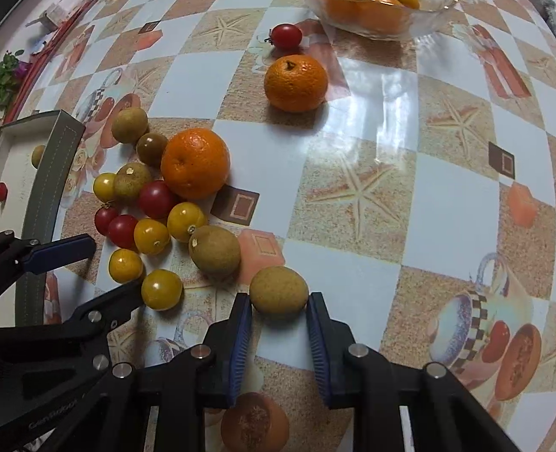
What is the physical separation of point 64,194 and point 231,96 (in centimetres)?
16.9

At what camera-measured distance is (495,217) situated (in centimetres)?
11.8

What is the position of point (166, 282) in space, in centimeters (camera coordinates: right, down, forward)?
(-6.0, 3.0, 13.0)

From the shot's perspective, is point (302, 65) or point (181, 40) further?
point (181, 40)

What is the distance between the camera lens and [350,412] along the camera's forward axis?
11.5 centimetres

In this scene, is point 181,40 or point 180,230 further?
point 181,40

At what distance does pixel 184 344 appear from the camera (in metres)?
0.14

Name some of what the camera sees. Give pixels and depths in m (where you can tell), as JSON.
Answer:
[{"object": "tabletop", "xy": [370, 123], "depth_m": 0.141}, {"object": "small longan", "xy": [279, 289], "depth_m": 0.111}, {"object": "glass bowl", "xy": [434, 12]}]

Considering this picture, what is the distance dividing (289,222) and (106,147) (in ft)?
0.53

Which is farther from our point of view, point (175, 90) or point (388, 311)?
point (175, 90)

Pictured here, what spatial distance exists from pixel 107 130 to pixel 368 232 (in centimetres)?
21.4

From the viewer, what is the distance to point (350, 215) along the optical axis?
13.5 cm

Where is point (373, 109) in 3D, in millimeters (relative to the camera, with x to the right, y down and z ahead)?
(58, -71, 142)

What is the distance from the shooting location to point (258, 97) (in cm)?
15.7

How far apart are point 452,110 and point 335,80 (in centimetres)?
8.2

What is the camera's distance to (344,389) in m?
0.06

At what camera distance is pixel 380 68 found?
14.7 centimetres

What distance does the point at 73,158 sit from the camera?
18.1 centimetres
